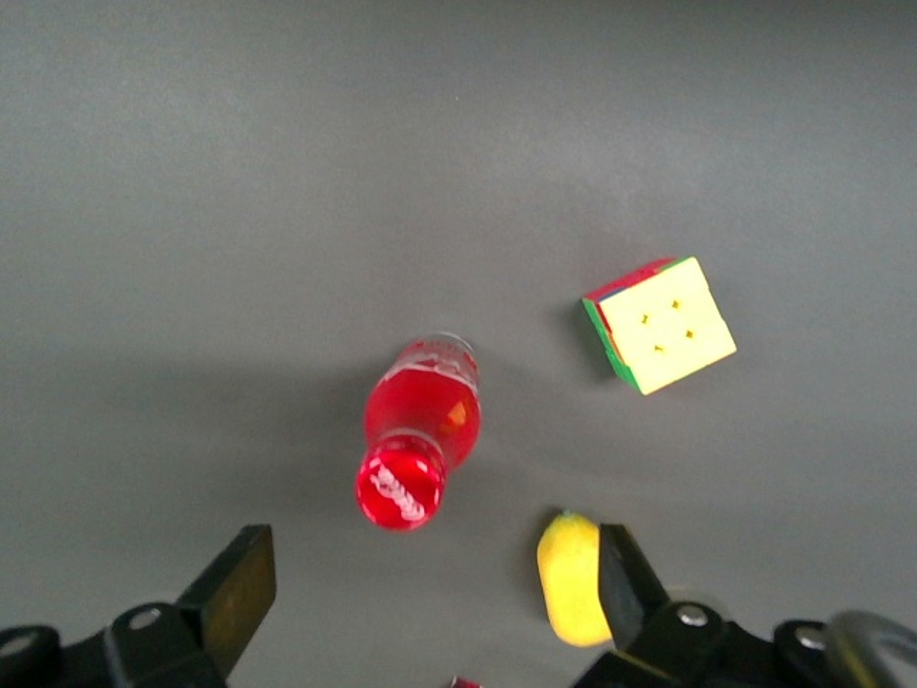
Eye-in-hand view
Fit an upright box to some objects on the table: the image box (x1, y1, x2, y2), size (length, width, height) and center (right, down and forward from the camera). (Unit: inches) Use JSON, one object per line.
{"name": "red bottle", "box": [355, 333, 480, 530], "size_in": [1.8, 1.6, 7.3], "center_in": [-0.5, 0.9, 10.3]}

